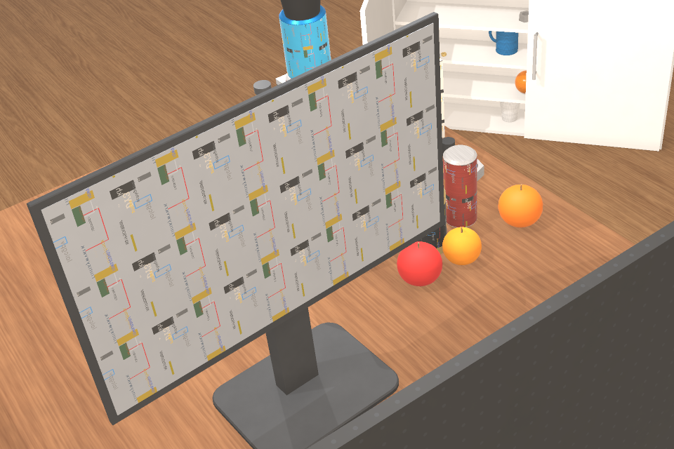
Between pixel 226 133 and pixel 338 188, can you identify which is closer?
pixel 226 133

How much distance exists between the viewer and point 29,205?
0.89 meters

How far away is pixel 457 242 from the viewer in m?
1.44

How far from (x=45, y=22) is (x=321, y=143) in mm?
3576

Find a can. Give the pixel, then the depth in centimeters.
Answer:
[305,43], 147.8 centimeters

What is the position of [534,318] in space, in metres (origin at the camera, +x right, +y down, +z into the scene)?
(0.227, 0.108, 1.085)

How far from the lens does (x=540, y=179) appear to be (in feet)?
10.02

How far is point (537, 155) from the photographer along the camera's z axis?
3160 mm

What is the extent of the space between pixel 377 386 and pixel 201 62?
2810mm

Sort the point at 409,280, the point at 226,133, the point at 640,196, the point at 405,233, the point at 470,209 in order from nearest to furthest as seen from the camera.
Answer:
the point at 226,133, the point at 405,233, the point at 409,280, the point at 470,209, the point at 640,196

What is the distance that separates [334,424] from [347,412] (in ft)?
0.09

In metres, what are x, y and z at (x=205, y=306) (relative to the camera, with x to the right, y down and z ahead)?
(-0.153, 0.096, 1.096)

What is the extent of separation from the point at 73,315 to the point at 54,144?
266.5 centimetres

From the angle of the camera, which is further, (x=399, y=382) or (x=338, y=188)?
(x=399, y=382)

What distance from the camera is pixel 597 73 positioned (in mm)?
3001

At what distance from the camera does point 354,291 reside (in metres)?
1.45

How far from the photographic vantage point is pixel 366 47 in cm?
106.7

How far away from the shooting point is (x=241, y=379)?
1.32 metres
